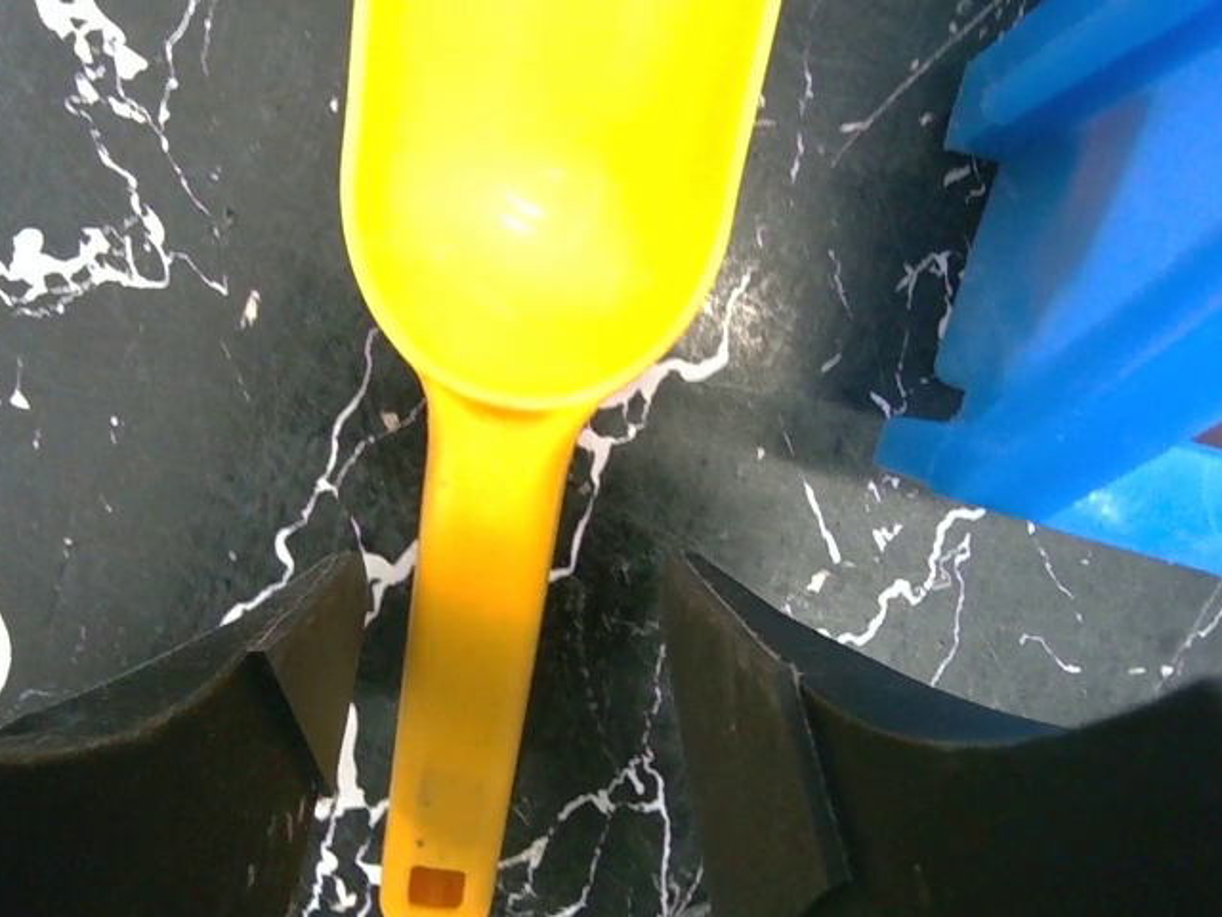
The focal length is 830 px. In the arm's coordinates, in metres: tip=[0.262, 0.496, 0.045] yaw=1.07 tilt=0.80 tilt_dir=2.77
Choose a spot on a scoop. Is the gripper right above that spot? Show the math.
Scoop: pixel (552, 115)
Spot straight below the gripper: (512, 572)
Gap right in the picture ≈ 0.009 m
Gap up in the picture ≈ 0.075 m
Picture right, in the arm's axes = (cos(yaw), sin(yaw)) = (cos(1.07), sin(1.07)) = (0.480, 0.877)
Picture up, in the arm's axes = (-sin(yaw), cos(yaw)) = (-0.877, 0.480)
Move = gap right · picture right + gap up · picture up = 0.009 · (0.480, 0.877) + 0.075 · (-0.877, 0.480) = (-0.061, 0.044) m
Target = tip + move = (0.262, 0.496) + (-0.061, 0.044) = (0.201, 0.540) m
Distance to move = √((-0.061)² + 0.044²) = 0.075 m
Lined up (within 0.02 m)? 0.075 ≥ 0.02, so no
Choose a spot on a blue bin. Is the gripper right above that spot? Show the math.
Blue bin: pixel (1142, 306)
Spot straight below the gripper: (512, 572)
Gap right in the picture ≈ 0.071 m
Gap up in the picture ≈ 0.040 m
Picture right, in the arm's axes = (cos(yaw), sin(yaw)) = (cos(1.07), sin(1.07)) = (0.480, 0.877)
Picture up, in the arm's axes = (-sin(yaw), cos(yaw)) = (-0.877, 0.480)
Move = gap right · picture right + gap up · picture up = 0.071 · (0.480, 0.877) + 0.040 · (-0.877, 0.480) = (-0.001, 0.081) m
Target = tip + move = (0.262, 0.496) + (-0.001, 0.081) = (0.261, 0.577) m
Distance to move = √((-0.001)² + 0.081²) = 0.081 m
Lined up (within 0.02 m)? 0.081 ≥ 0.02, so no
